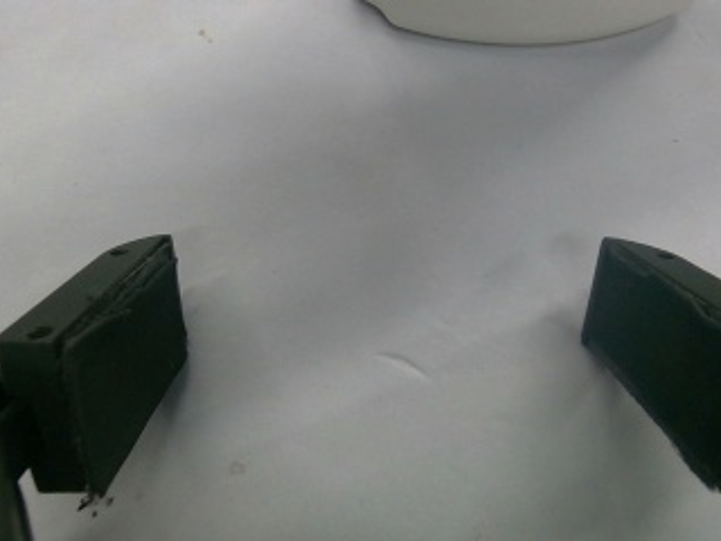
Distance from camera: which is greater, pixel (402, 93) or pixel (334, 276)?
pixel (402, 93)

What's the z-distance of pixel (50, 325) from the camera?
about 2.4 in

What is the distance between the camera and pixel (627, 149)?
about 4.9 in

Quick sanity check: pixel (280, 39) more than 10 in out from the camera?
no

